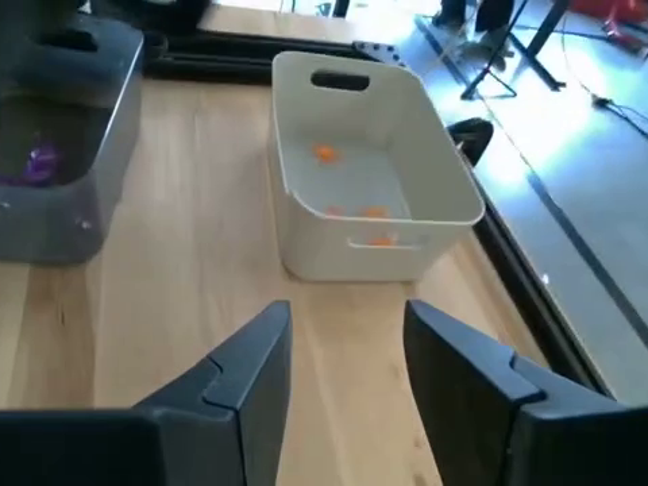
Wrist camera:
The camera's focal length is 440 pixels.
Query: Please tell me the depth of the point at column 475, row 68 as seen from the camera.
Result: 2634 mm
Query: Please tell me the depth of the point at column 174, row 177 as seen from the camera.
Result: 368 mm
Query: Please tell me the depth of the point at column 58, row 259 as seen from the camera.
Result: 287 mm
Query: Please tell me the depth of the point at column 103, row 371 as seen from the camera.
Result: 258 mm
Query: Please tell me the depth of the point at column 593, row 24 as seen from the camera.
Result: 3540 mm
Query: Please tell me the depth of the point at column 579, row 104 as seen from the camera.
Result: 2684 mm
